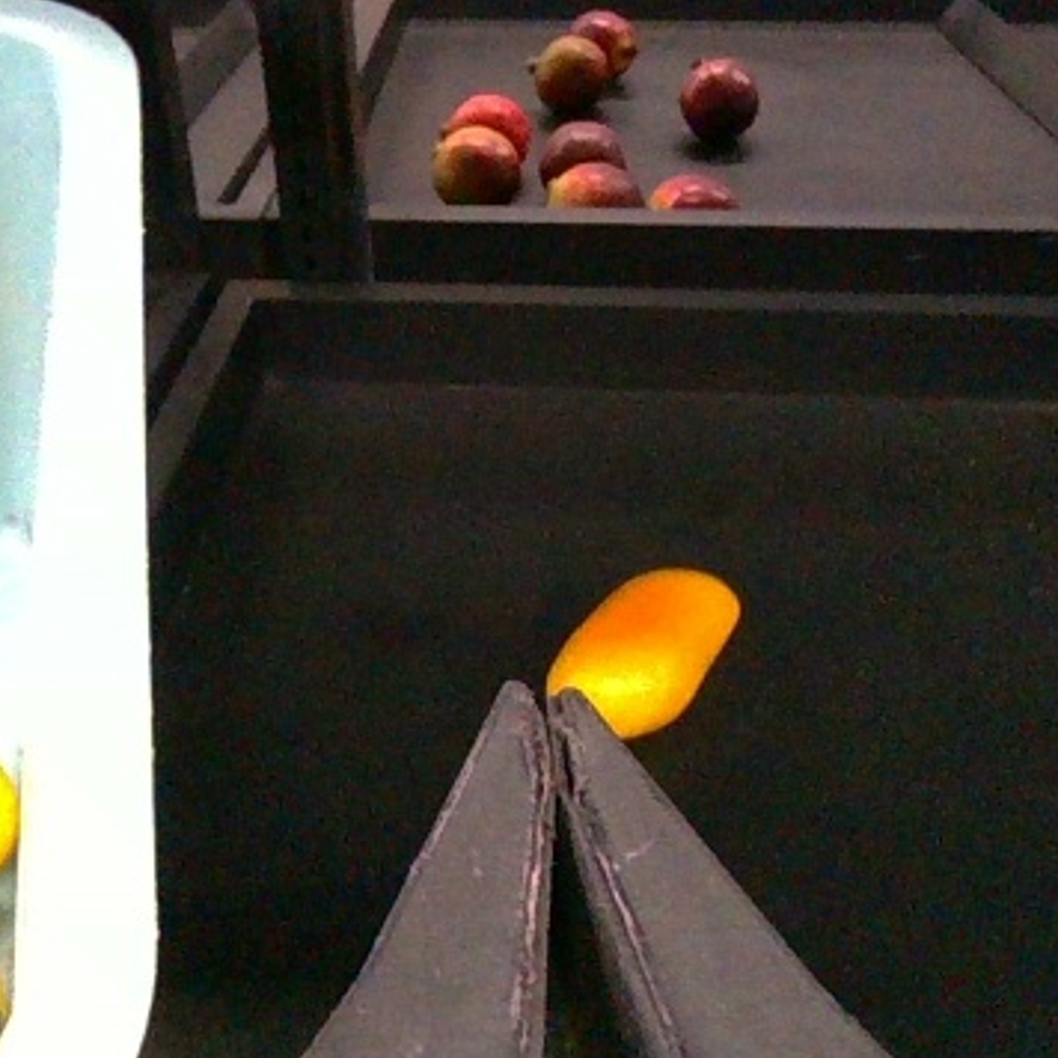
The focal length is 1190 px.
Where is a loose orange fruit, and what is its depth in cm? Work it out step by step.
Position in the image: (649, 649)
Edges: (593, 611), (705, 679)
Size in the image = √((705 - 593)² + (679 - 611)²) = 131 px
Actual size ≈ 6.8 cm
Distance from the camera = focal length × actual size / size in the image = 1190 × 6.8 / 131 = 61.8 cm
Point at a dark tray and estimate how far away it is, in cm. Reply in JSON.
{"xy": [919, 631], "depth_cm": 64.1}
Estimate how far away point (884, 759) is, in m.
0.57
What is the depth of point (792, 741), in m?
0.57
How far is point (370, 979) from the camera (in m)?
0.07
